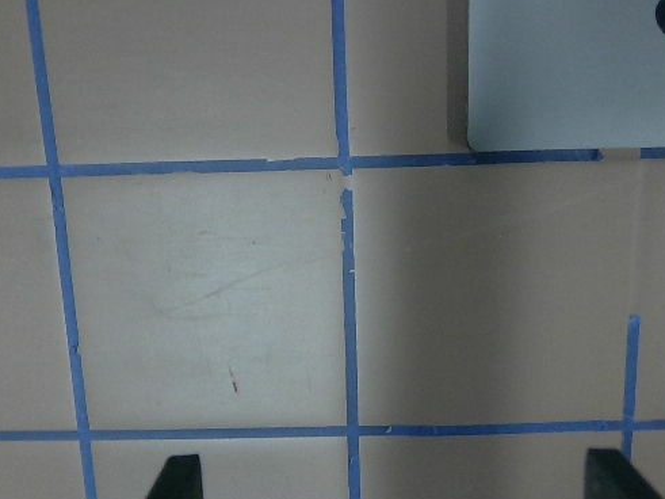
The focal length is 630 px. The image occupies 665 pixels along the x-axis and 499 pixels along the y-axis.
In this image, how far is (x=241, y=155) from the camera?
49.7cm

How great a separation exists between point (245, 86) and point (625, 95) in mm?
290

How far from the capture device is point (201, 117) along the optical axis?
49.1cm

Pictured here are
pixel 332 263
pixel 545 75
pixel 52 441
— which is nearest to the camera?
pixel 545 75

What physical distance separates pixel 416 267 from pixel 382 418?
13.9cm

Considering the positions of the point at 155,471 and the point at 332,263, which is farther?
the point at 155,471

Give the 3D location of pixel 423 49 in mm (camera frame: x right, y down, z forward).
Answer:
(69, -152, 472)

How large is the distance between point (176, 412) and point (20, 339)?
0.147 m

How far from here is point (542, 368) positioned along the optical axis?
534 mm

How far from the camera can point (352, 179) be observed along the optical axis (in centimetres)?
49.8

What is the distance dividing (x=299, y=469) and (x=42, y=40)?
0.415m

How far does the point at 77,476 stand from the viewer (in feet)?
1.885

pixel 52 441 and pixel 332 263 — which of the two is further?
pixel 52 441

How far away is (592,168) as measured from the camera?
1.610 ft

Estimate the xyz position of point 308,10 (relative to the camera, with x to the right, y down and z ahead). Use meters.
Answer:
(-0.018, -0.180, 0.468)

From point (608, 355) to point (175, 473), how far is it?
47.8cm

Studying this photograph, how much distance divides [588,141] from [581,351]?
17.7cm

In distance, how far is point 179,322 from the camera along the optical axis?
53.4cm

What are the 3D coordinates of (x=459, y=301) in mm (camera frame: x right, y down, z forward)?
(106, 43, 521)

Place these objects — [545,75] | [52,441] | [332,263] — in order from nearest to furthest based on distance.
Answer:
[545,75], [332,263], [52,441]

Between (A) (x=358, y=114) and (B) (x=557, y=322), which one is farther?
(B) (x=557, y=322)

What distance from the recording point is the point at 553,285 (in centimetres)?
51.5

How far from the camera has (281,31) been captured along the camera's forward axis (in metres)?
0.473
